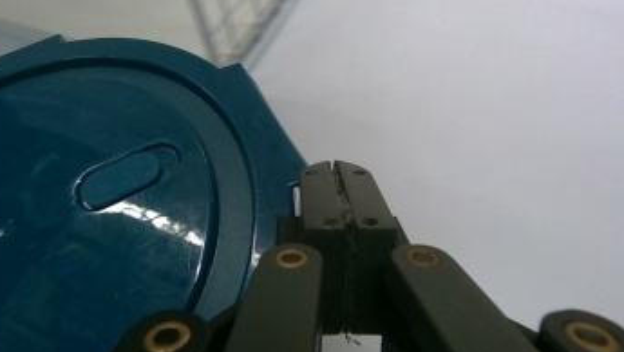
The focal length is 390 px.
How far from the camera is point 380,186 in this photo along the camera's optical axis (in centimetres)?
18.2

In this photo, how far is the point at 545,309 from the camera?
15.5 cm

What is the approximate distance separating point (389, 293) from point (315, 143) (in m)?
0.127

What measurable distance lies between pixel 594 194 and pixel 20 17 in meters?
0.334

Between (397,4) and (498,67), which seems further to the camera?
(397,4)

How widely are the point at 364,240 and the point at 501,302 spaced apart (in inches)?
4.21

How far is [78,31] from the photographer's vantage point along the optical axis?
0.228 m

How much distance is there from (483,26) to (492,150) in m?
0.086

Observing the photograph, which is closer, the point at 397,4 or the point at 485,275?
the point at 485,275

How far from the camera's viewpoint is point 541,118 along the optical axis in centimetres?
19.4

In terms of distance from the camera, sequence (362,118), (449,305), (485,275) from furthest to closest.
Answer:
1. (362,118)
2. (485,275)
3. (449,305)

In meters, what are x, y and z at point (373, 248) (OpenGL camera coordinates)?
(0.012, -0.015, -0.080)

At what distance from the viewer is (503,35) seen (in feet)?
0.733

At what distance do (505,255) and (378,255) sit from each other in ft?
0.359

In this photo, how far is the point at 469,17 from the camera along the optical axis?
9.16 inches

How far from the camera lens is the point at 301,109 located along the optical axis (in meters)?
0.205

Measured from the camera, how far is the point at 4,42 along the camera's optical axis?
0.248 meters

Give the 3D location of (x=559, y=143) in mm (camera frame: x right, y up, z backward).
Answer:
(116, 15, -187)

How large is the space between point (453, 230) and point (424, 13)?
0.137m

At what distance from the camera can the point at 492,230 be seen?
0.170 m

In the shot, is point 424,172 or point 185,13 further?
point 185,13

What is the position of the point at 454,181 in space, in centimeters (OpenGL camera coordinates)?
(6.5, -0.2, -18.1)

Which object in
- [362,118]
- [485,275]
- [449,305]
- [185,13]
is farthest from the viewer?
[185,13]
